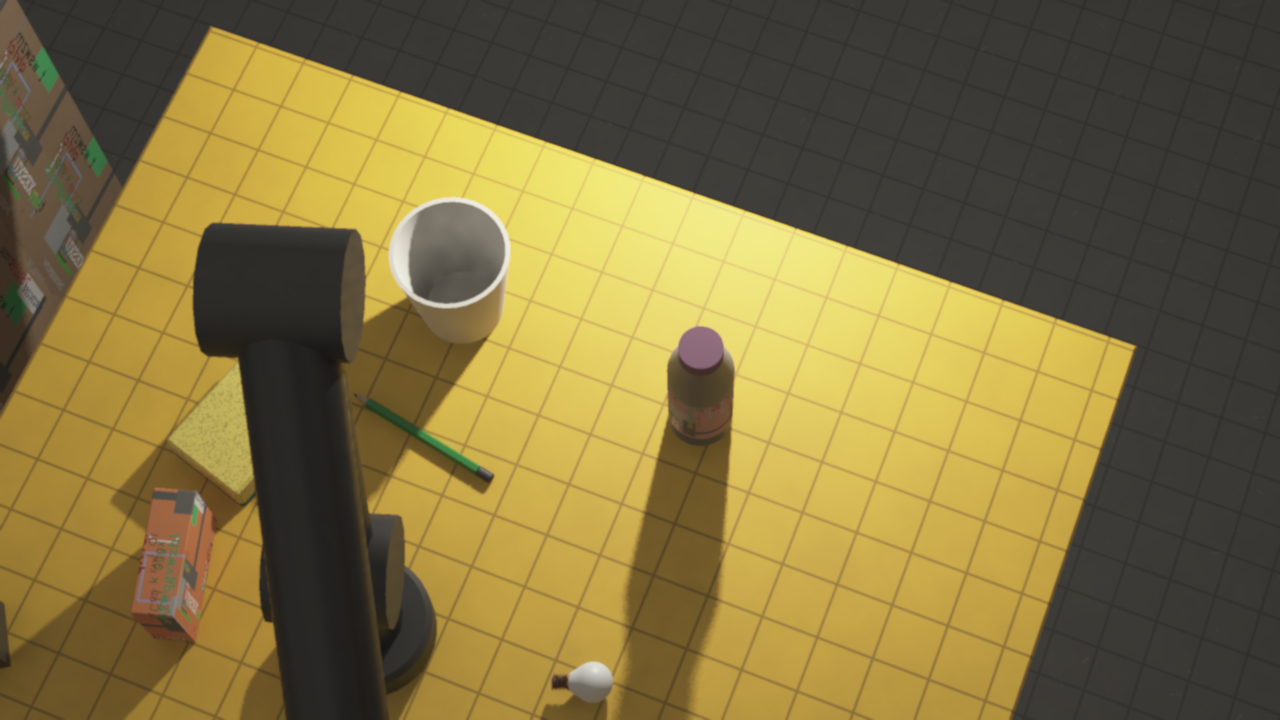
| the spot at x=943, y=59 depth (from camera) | 7.7 feet |
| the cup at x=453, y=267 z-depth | 5.0 feet |
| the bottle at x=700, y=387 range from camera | 4.5 feet |
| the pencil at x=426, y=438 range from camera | 4.8 feet |
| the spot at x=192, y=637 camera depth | 4.6 feet |
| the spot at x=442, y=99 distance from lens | 7.7 feet |
